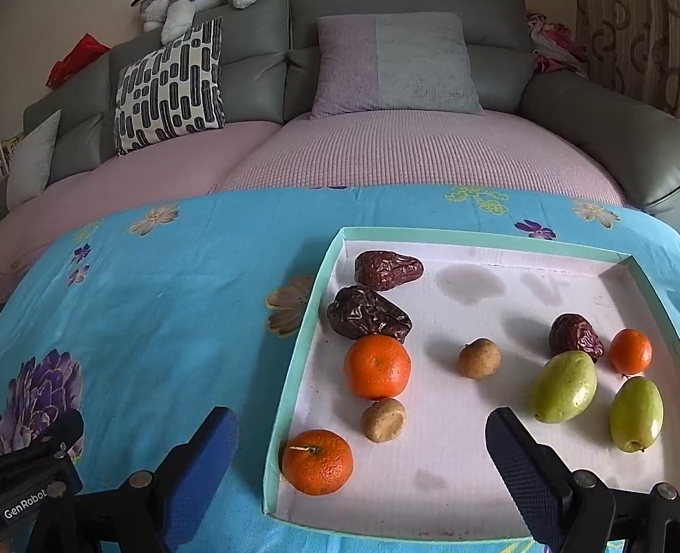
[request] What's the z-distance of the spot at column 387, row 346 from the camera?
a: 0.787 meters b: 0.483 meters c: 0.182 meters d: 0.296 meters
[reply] c
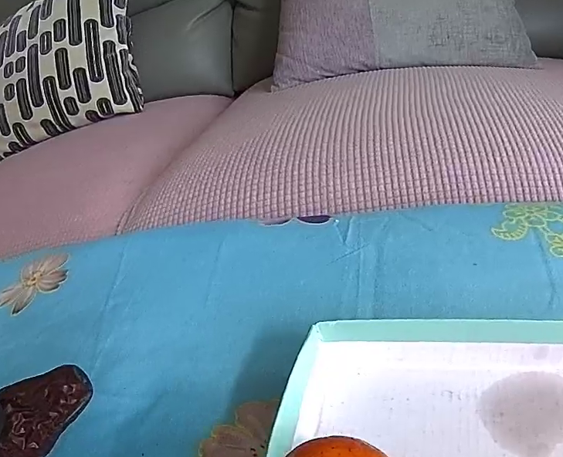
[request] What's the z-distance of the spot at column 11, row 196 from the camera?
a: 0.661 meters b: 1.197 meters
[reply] a
